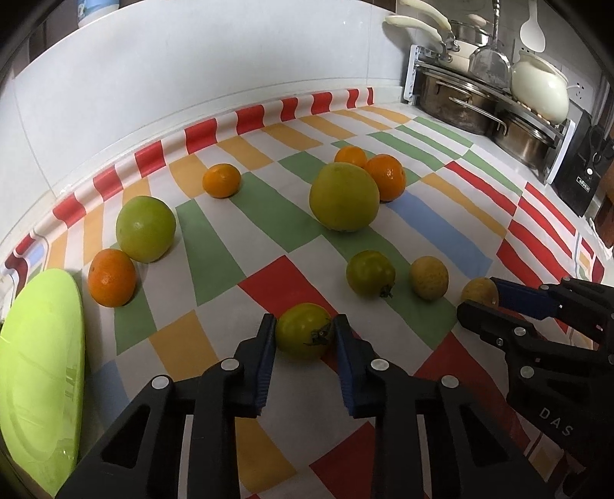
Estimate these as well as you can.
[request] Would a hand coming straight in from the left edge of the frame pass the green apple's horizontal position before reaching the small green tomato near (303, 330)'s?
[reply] Yes.
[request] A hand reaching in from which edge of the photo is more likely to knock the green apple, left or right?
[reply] Left.
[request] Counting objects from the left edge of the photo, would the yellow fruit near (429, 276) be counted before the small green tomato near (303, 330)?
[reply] No.
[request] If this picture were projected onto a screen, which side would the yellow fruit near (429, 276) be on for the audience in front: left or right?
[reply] Right.
